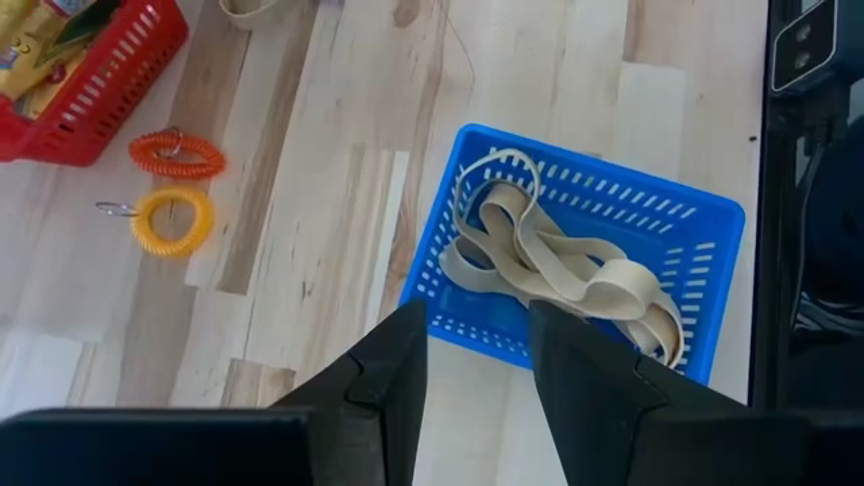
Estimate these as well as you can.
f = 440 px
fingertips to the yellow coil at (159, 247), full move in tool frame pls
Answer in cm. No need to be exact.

19cm to the left, 4cm down, 17cm forward.

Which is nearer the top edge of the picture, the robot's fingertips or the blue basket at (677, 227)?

The blue basket at (677, 227).

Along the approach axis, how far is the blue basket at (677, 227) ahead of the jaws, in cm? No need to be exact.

15cm.

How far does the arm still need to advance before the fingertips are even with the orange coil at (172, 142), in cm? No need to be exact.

21cm.

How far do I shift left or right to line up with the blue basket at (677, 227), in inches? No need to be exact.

5in to the right.

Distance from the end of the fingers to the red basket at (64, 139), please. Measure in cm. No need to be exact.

31cm.

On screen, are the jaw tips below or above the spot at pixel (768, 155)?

Below.

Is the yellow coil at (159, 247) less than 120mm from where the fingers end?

No.

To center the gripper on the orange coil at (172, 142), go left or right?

Left.

